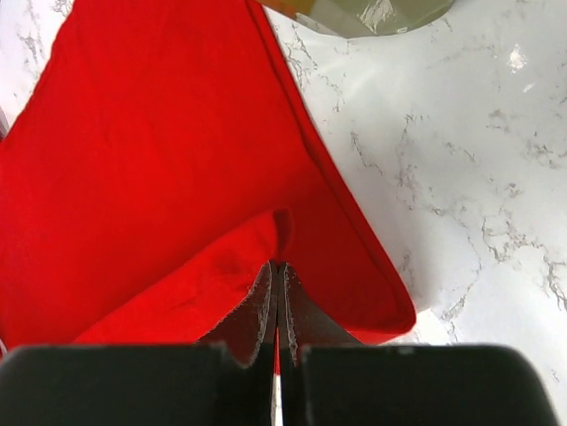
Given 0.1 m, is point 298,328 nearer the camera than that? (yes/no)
yes

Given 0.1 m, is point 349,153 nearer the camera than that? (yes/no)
no

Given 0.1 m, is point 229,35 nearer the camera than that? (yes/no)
no

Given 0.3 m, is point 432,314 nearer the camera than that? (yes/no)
yes

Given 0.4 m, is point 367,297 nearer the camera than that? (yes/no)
yes

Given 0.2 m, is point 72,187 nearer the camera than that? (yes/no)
no

